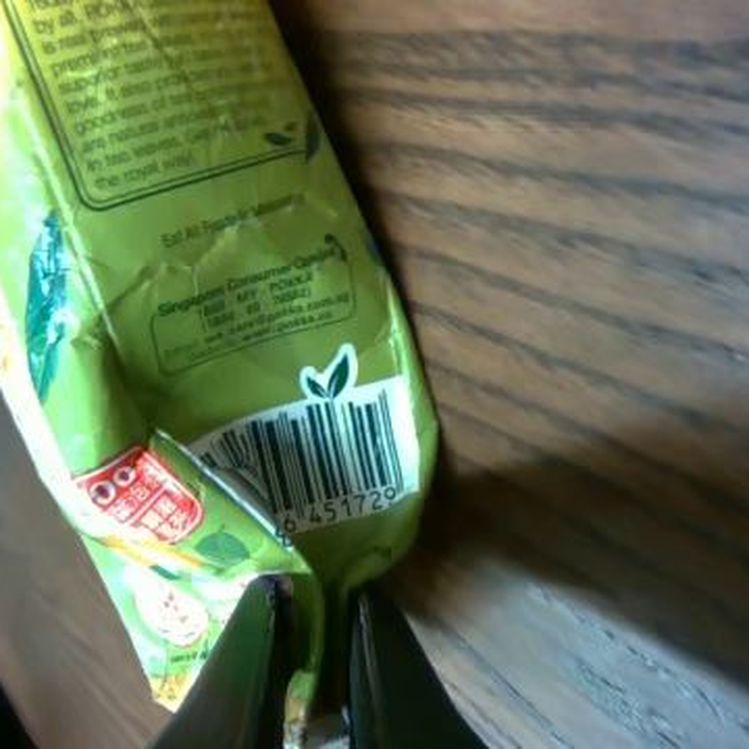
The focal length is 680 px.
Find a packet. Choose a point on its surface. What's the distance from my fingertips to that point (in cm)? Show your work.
Where the fingertips would meet: at (317, 619), depth ≈ 9.5 cm
Packet: at (179, 288), depth ≈ 7.9 cm
Ahead = object depth − fingertip depth = 7.9 − 9.5 = -1.6 cm
Right of the fingertips ≈ -1.6 cm
Down from the fingertips ≈ -4.5 cm
Straight-line distance = √(ahead² + right² + down²) = √((-1.6)² + (-1.6)² + (-4.5)²) = 5.0 cm
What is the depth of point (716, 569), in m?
0.076
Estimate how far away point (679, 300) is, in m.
0.071
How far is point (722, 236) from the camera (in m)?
0.066
